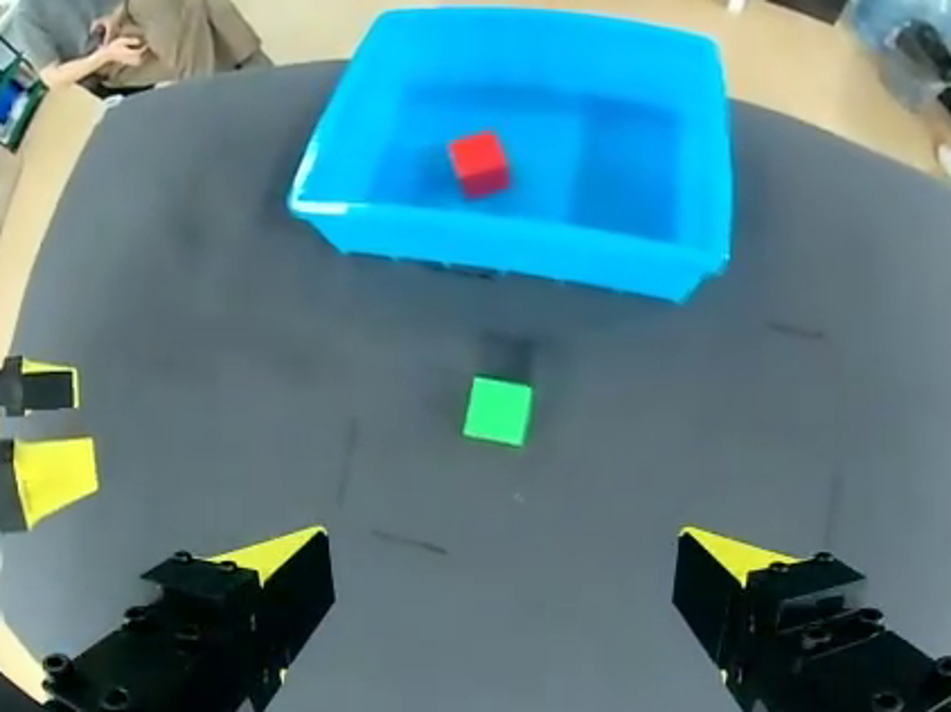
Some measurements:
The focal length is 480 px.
In this image, is the small green cube at (496, 411) narrower than 20 millimeters?
No
The small green cube at (496, 411) or the blue plastic box at (607, 111), which one's closer? Use a full sentence.
The blue plastic box at (607, 111) and the small green cube at (496, 411) differ in depth, and the closer of them is the small green cube.
The blue plastic box at (607, 111) and the small green cube at (496, 411): distance (millimetres)? A rough figure will do. Use a full sentence.
The Euclidean distance from the blue plastic box at (607, 111) to the small green cube at (496, 411) measures 223 millimeters.
Find the distance between the small red cube at (478, 156) and the camera. I need it in millimetres. A rough figure will do. Use a full sentence.
From where the picture was taken, the small red cube at (478, 156) is about 262 millimeters away.
